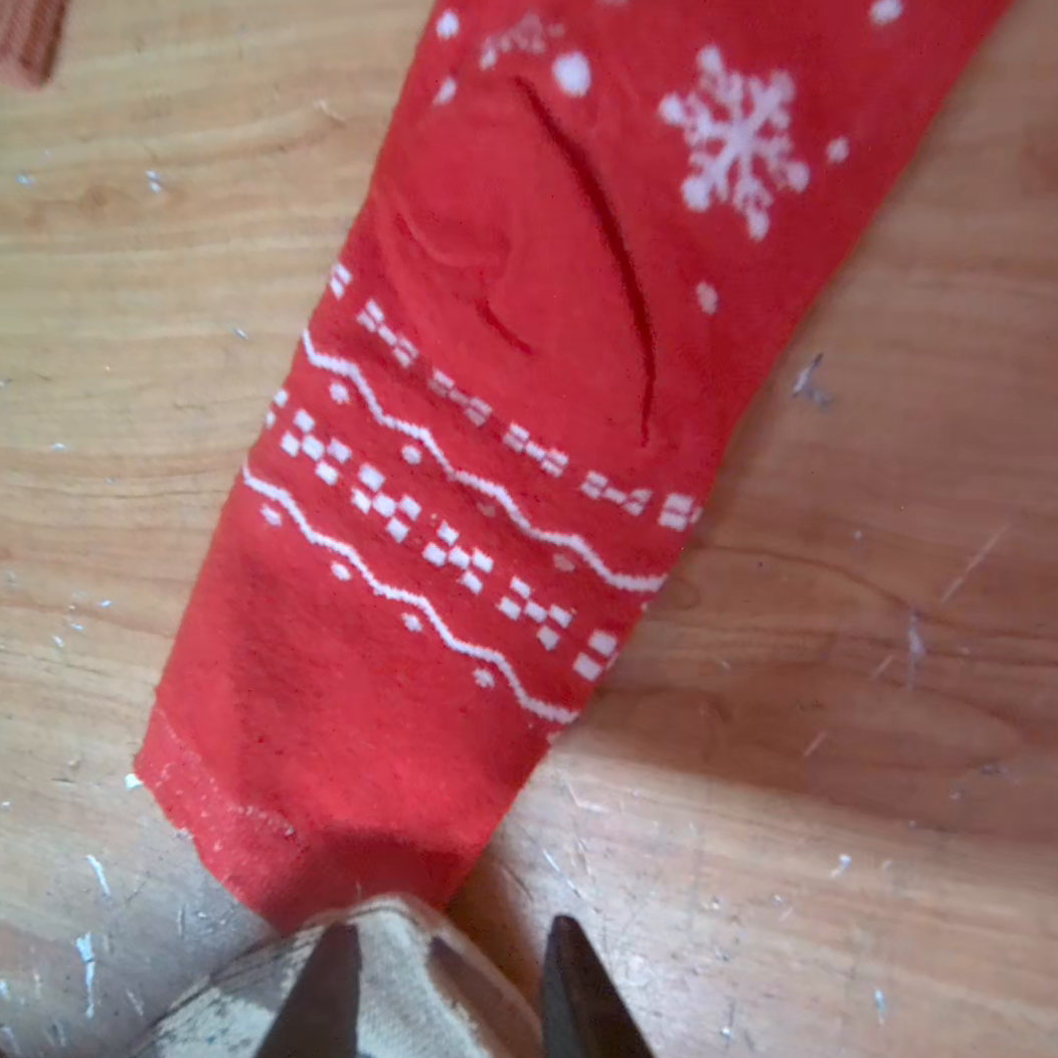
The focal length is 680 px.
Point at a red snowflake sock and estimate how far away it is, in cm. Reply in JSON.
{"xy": [479, 507], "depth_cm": 12.2}
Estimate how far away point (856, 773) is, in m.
0.114
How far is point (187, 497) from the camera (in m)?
0.153
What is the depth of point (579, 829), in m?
0.130
